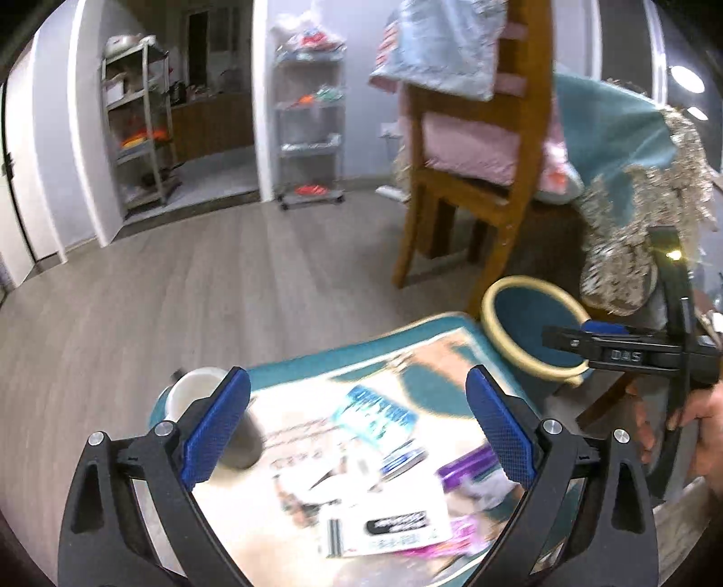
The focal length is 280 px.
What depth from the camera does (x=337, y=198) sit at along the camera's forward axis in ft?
4.82

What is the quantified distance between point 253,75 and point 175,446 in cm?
158.5

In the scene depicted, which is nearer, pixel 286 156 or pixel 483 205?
pixel 483 205

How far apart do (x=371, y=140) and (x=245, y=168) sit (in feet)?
4.32

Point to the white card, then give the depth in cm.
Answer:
[389,526], 22.0 cm

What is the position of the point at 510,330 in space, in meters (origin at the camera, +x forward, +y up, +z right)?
(0.607, -0.085, 0.373)

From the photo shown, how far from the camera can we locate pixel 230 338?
0.73 metres

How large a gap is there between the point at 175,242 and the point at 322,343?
3.298 feet

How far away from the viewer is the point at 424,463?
0.952ft

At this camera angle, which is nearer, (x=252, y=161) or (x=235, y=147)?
(x=252, y=161)

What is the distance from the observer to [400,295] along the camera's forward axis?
0.90 meters

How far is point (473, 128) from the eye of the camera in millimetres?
450

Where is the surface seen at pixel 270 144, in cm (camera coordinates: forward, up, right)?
(128.0, 80.7, -46.7)

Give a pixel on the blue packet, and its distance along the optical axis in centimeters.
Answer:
(377,418), 34.0 centimeters

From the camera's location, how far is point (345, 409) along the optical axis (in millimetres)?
348

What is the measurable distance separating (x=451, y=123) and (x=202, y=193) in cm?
183.5

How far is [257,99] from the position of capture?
3.647 ft

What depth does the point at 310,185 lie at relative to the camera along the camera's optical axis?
1.45 metres

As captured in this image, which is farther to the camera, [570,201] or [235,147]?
[235,147]
